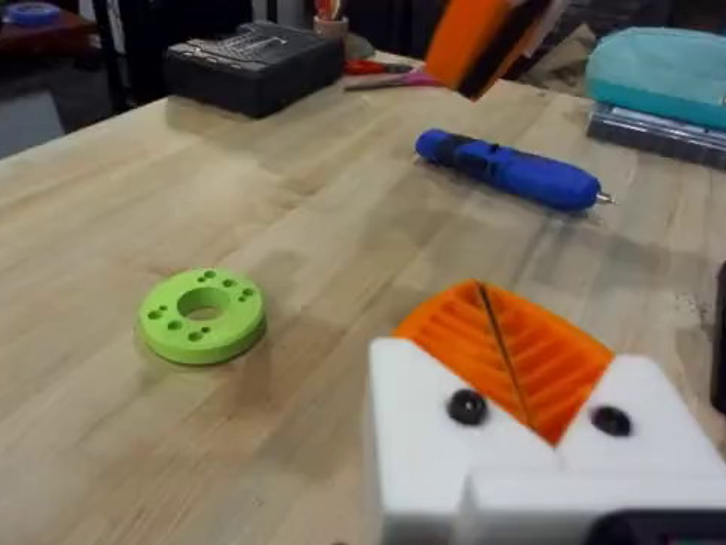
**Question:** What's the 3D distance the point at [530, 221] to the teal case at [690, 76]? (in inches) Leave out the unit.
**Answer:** 13.4

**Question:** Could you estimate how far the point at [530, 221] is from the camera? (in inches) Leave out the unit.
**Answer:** 22.5

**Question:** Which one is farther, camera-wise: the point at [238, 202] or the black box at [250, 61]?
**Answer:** black box at [250, 61]

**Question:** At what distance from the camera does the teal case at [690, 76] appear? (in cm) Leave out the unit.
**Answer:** 71.1

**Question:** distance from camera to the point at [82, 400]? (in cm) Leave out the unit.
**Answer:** 34.8

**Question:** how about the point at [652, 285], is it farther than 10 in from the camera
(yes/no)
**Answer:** Yes

